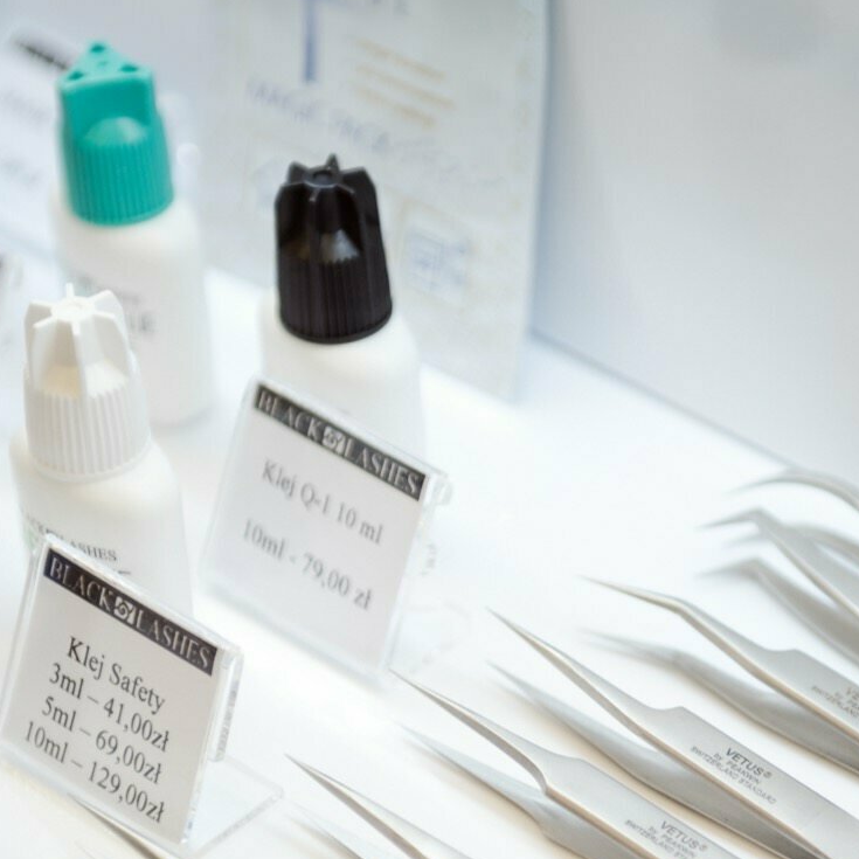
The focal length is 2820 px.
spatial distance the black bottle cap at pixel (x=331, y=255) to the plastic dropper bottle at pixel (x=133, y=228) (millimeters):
45
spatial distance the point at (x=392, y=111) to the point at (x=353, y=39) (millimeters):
13
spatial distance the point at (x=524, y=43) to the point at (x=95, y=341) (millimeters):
89
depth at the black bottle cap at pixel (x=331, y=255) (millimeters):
414
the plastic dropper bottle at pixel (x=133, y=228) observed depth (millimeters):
442
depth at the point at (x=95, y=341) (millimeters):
396
